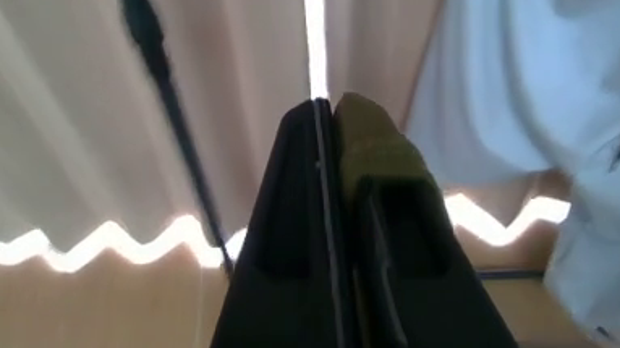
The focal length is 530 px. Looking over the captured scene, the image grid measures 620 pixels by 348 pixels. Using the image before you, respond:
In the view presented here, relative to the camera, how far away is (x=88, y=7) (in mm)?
707

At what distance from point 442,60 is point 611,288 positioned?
0.471 m

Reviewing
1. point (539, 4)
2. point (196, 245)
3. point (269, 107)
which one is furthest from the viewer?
point (196, 245)

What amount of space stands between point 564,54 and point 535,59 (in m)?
0.034

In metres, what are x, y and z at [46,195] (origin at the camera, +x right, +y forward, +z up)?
(-0.548, 1.073, -0.043)

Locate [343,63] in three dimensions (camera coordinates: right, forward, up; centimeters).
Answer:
(5.0, 81.8, 17.2)

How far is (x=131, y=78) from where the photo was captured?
32.30 inches

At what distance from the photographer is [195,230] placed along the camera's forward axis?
123.9 centimetres

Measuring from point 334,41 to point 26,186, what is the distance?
0.700m

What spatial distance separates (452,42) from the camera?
26.45 inches

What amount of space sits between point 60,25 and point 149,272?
641mm

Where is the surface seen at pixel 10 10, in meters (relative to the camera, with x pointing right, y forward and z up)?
(-0.423, 0.713, 0.230)

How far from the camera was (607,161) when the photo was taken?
0.653 meters

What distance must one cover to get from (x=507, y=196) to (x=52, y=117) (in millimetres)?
895

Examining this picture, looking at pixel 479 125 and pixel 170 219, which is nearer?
pixel 479 125

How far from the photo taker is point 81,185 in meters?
1.046

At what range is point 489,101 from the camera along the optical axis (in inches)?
28.77

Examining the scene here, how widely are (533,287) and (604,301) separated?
246mm

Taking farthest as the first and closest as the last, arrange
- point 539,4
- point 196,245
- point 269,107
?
point 196,245 → point 269,107 → point 539,4

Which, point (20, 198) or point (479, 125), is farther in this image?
point (20, 198)

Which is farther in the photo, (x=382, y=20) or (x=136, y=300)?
(x=136, y=300)

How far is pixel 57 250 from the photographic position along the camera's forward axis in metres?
1.248

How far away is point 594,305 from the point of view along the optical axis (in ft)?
2.975
